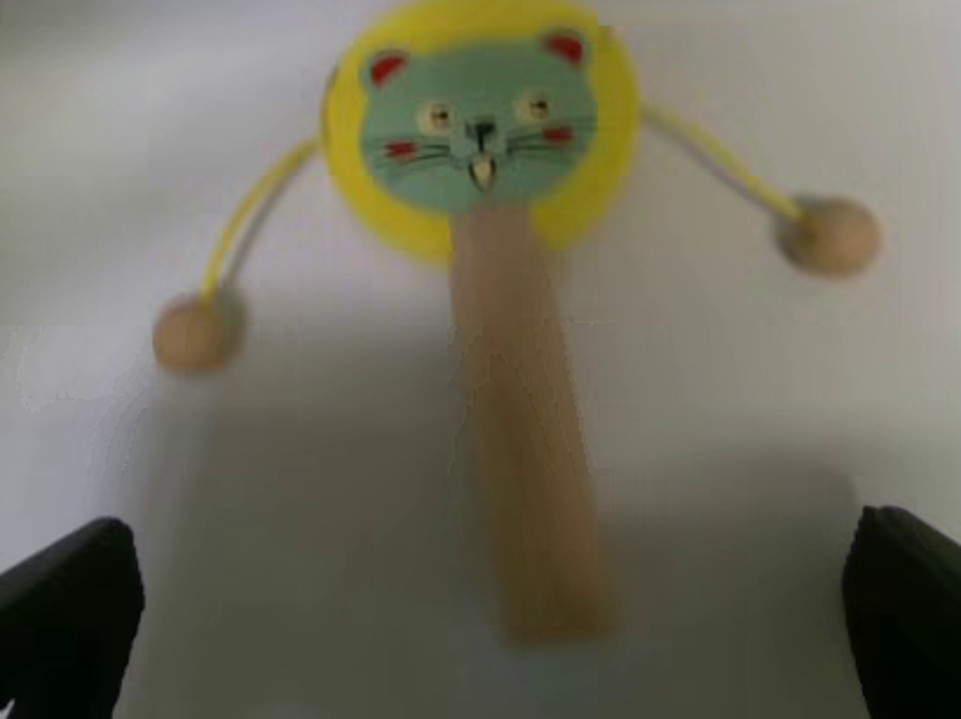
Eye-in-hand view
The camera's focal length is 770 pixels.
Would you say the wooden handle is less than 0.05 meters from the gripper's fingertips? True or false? True
